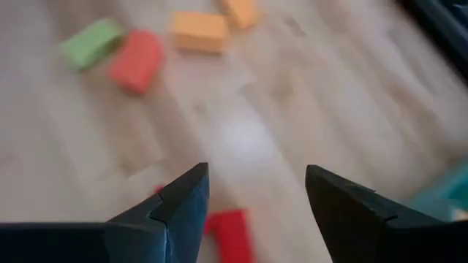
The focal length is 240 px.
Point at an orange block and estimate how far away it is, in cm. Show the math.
Position in the image: (199, 28)
Edges: (170, 28), (227, 35)
Span in the image = √((227 − 170)² + (35 − 28)²) = 57 px
Physical span ≈ 6.1 cm
Depth = focal length × physical span ÷ span in the image = 240 × 6.1 ÷ 57 = 25.7 cm
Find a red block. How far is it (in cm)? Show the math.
Position in the image: (135, 66)
Edges: (124, 87), (153, 34)
Span in the image = √((153 − 124)² + (87 − 34)²) = 60 px
Physical span ≈ 6.3 cm
Depth = focal length × physical span ÷ span in the image = 240 × 6.3 ÷ 60 = 25.2 cm
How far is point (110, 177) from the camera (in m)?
0.241
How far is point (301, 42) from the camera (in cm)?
29.1
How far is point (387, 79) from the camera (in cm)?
28.5
